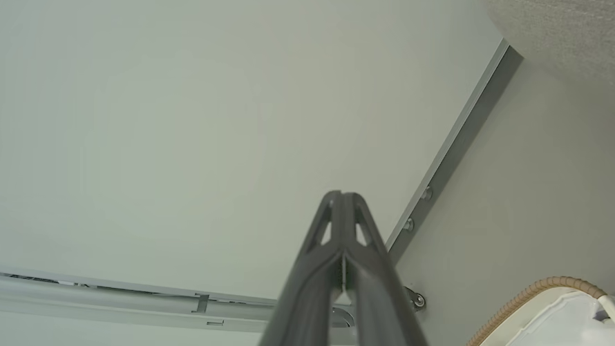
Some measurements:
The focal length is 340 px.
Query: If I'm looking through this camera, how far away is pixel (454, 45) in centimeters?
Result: Approximately 59.8 centimeters.
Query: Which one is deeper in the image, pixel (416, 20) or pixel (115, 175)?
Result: Pixel (115, 175).
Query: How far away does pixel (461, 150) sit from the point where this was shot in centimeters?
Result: Approximately 76.3 centimeters.
